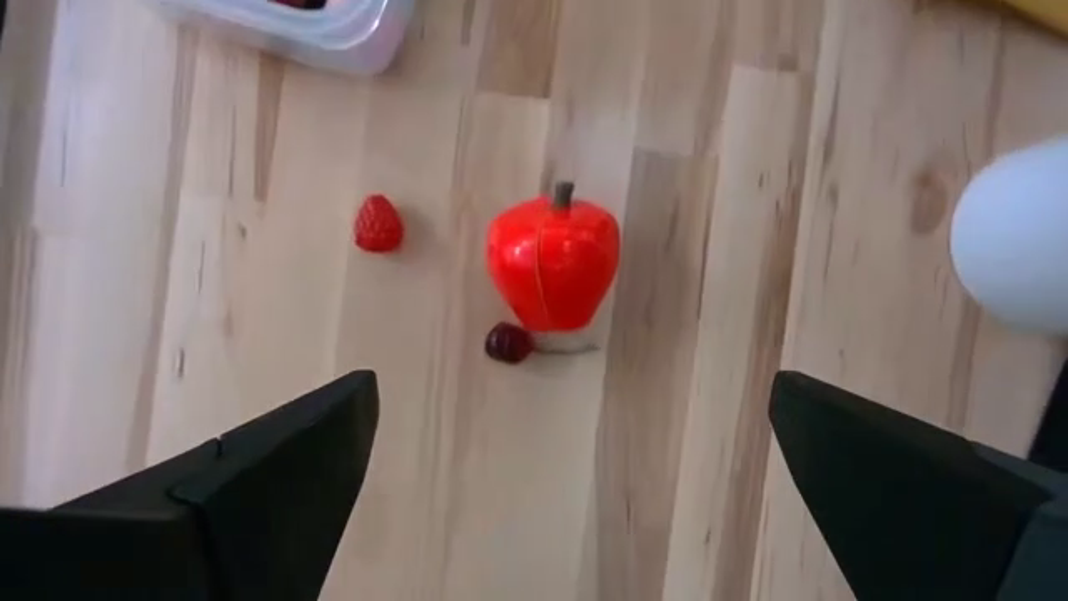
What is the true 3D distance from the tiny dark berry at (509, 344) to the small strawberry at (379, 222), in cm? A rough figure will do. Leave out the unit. 8
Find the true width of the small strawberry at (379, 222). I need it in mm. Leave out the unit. 22
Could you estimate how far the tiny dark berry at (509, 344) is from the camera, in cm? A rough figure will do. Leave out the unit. 25
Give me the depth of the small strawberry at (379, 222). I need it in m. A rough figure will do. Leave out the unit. 0.25
